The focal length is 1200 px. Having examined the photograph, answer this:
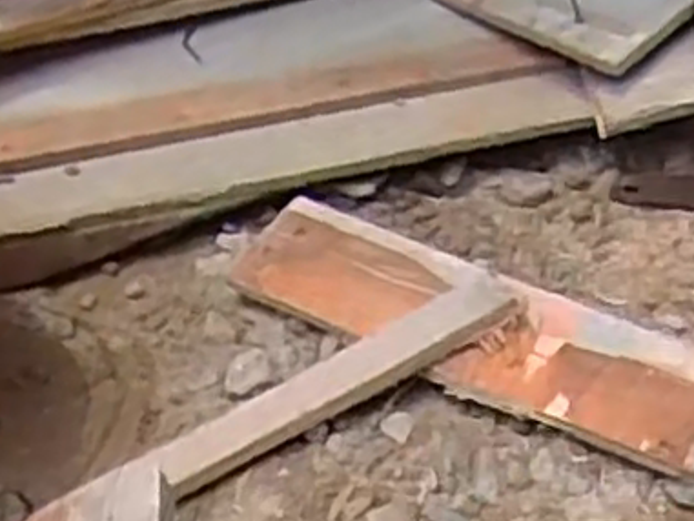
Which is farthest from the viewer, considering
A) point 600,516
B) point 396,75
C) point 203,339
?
point 396,75

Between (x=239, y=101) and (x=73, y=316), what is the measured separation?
205mm

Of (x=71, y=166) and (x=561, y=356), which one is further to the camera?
(x=71, y=166)

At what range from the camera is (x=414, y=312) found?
2.570 feet

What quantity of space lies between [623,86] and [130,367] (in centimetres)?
41.3

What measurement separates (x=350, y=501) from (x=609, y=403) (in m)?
0.168

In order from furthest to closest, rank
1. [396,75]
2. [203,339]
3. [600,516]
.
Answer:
1. [396,75]
2. [203,339]
3. [600,516]

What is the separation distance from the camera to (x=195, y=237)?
35.63 inches

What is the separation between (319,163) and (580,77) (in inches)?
8.23

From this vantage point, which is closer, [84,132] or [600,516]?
[600,516]

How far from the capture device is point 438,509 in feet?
2.302

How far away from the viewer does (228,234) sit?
0.907 metres

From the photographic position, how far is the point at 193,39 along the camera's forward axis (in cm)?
98.6

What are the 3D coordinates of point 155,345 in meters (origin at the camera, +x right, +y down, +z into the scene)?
(-0.127, 0.058, 0.832)

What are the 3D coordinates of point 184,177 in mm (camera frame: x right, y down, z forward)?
(-114, -59, 889)

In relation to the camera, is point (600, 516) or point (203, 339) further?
point (203, 339)

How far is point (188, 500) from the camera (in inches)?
28.63

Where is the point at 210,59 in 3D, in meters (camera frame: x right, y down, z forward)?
(-0.105, -0.158, 0.977)

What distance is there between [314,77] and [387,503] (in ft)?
1.266

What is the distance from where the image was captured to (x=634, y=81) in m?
0.895

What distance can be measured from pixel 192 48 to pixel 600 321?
410 millimetres

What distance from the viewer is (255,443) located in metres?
0.727

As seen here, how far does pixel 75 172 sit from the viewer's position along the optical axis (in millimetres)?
899
